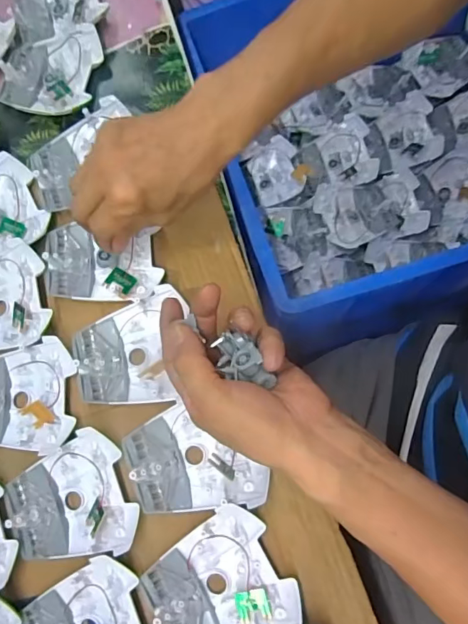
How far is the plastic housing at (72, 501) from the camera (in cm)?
39.3
